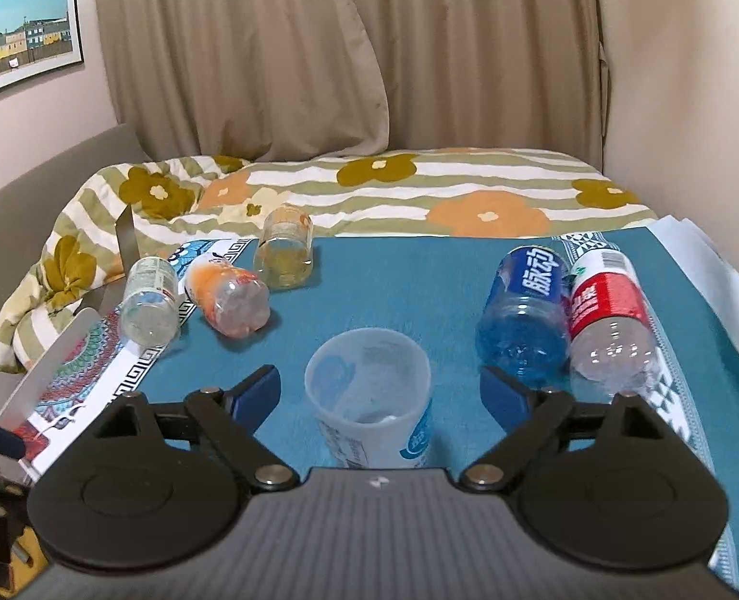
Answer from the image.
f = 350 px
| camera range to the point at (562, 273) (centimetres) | 23 |
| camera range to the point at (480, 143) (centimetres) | 133 |
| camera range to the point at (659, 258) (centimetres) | 31 |
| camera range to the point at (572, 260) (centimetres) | 34 |
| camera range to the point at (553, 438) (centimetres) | 7 |
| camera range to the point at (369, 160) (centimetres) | 117 |
